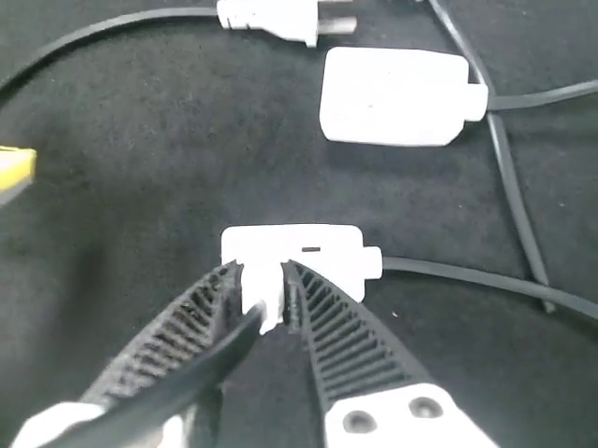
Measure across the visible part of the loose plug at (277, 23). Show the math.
True size ~ 5.4 cm
Opposite edges: (220, 23), (355, 23)
Size in the image = 355 - 220 = 135 px
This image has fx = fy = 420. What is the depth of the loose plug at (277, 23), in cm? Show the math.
Depth = focal length * true size / size in the image = 420 * 5.4 / 135 = 16.8 cm
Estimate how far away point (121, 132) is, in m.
0.18
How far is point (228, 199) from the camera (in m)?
0.17
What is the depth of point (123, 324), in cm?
17.2
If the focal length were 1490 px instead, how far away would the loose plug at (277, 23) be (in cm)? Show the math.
Depth = focal length * true size / size in the image = 1490 * 5.4 / 135 = 59.6 cm
